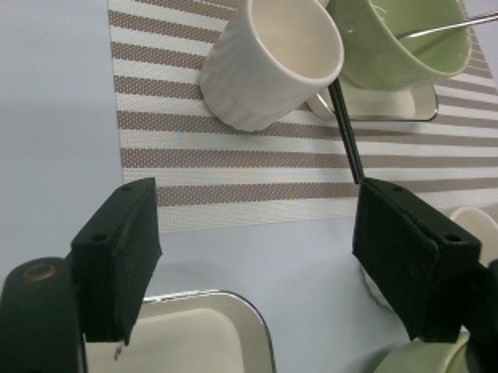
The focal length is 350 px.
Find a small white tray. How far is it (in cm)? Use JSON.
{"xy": [200, 330], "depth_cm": 17.9}
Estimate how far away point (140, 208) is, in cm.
8.6
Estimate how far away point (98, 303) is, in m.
0.071
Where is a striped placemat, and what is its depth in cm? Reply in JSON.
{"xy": [268, 176], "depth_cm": 23.0}
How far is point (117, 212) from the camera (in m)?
0.081
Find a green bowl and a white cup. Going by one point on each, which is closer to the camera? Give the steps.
Green bowl: at (388, 64), depth ≈ 23.9 cm
White cup: at (273, 61), depth ≈ 16.5 cm
Comparison: 16.5 < 23.9
Closer: white cup
